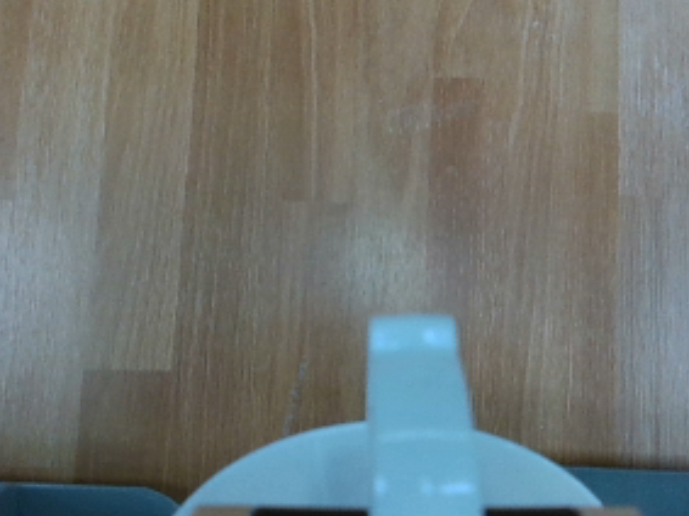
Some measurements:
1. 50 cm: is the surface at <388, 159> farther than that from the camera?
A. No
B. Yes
A.
